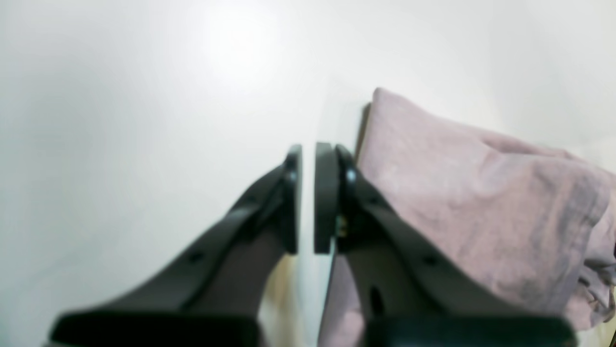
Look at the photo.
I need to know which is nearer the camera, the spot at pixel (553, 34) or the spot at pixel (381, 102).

That would be the spot at pixel (381, 102).

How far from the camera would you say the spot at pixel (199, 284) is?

Its depth is about 2.1 inches.

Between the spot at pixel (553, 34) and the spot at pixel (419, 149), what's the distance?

Around 10.2 inches.

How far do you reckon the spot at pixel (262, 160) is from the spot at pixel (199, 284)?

Somewhere around 6.0 inches.

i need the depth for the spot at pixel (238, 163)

It's roughly 7.7 inches from the lens.

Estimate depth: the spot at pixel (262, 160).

Maybe 8.0 inches.

